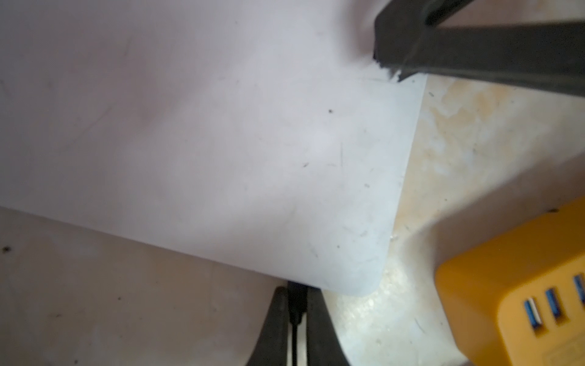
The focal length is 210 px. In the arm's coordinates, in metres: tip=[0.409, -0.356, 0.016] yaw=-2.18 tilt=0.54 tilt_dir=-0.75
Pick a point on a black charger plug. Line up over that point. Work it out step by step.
Black charger plug: at (296, 298)
Spot straight below the gripper: (294, 296)
Gap right in the image: about 0.000 m
Gap up in the image: about 0.001 m
Image right, in the arm's axes = (cos(yaw), sin(yaw)) = (cos(-2.18), sin(-2.18)) = (-0.572, -0.820)
Image up, in the arm's axes = (-sin(yaw), cos(yaw)) = (0.820, -0.572)
Move = gap right * image right + gap up * image up = 0.000 * (-0.572, -0.820) + 0.001 * (0.820, -0.572) = (0.001, -0.001) m
Goal = tip + move = (0.409, -0.356) + (0.001, -0.001) = (0.410, -0.357) m
Distance to move = sqrt(0.001^2 + (-0.001)^2) = 0.001 m
Already lined up (within 0.02 m)? 0.001 < 0.02, so yes
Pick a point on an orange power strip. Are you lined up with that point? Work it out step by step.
Orange power strip: at (512, 285)
Spot straight below the gripper: (294, 296)
Gap right in the image: about 0.082 m
Gap up in the image: about 0.011 m
Image right, in the arm's axes = (cos(yaw), sin(yaw)) = (cos(-2.18), sin(-2.18)) = (-0.572, -0.820)
Image up, in the arm's axes = (-sin(yaw), cos(yaw)) = (0.820, -0.572)
Move = gap right * image right + gap up * image up = 0.082 * (-0.572, -0.820) + 0.011 * (0.820, -0.572) = (-0.038, -0.074) m
Goal = tip + move = (0.409, -0.356) + (-0.038, -0.074) = (0.371, -0.430) m
Distance to move = sqrt((-0.038)^2 + (-0.074)^2) = 0.083 m
Lined up (within 0.02 m)? 0.083 >= 0.02, so no
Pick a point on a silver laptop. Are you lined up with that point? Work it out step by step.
Silver laptop: at (221, 142)
Spot straight below the gripper: (294, 296)
Gap right in the image: about -0.031 m
Gap up in the image: about 0.064 m
Image right, in the arm's axes = (cos(yaw), sin(yaw)) = (cos(-2.18), sin(-2.18)) = (-0.572, -0.820)
Image up, in the arm's axes = (-sin(yaw), cos(yaw)) = (0.820, -0.572)
Move = gap right * image right + gap up * image up = -0.031 * (-0.572, -0.820) + 0.064 * (0.820, -0.572) = (0.070, -0.011) m
Goal = tip + move = (0.409, -0.356) + (0.070, -0.011) = (0.479, -0.367) m
Distance to move = sqrt(0.070^2 + (-0.011)^2) = 0.071 m
Lined up (within 0.02 m)? 0.071 >= 0.02, so no
